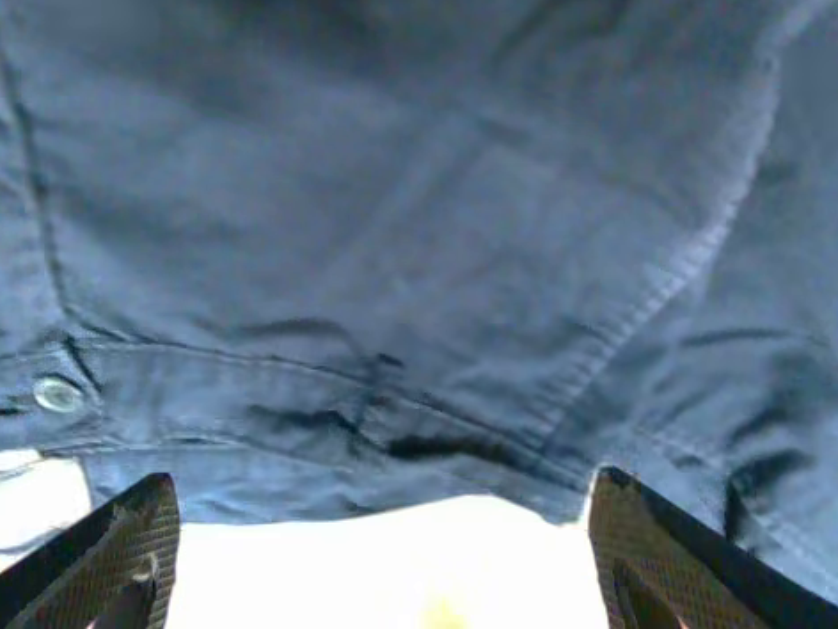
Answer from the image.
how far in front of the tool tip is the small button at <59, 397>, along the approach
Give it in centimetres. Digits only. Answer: 10.5
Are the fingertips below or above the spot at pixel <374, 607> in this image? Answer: Above
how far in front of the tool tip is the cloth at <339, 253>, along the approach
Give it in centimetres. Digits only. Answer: 12.6
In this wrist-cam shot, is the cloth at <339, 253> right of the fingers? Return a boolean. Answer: False
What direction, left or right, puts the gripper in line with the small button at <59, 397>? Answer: left
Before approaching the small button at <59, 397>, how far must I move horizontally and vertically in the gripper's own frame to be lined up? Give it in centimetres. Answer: 11.8 left, 4.6 down
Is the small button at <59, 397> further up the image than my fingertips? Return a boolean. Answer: True
